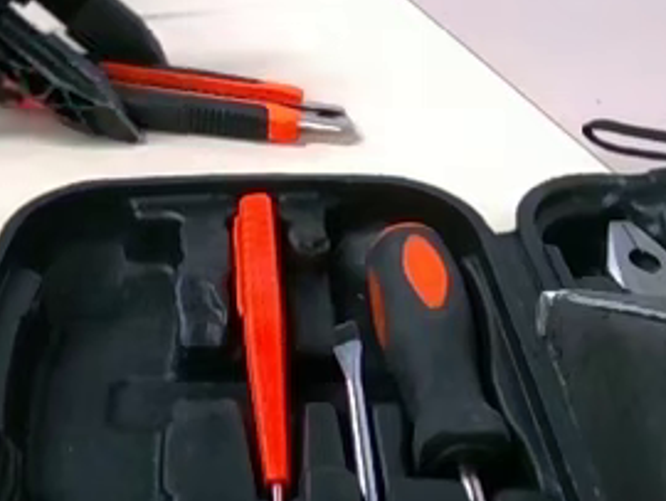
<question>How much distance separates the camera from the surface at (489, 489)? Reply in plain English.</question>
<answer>Seen from the camera, the surface at (489, 489) lies at a depth of 225 mm.</answer>
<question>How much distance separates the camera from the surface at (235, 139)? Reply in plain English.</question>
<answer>Seen from the camera, the surface at (235, 139) lies at a depth of 383 mm.</answer>
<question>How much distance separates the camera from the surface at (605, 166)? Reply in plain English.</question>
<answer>Seen from the camera, the surface at (605, 166) lies at a depth of 394 mm.</answer>
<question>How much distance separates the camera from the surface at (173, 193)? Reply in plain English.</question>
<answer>Seen from the camera, the surface at (173, 193) lies at a depth of 299 mm.</answer>
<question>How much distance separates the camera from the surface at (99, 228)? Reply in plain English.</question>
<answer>Seen from the camera, the surface at (99, 228) lies at a depth of 293 mm.</answer>
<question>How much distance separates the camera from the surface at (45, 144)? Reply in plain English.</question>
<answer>Seen from the camera, the surface at (45, 144) lies at a depth of 368 mm.</answer>
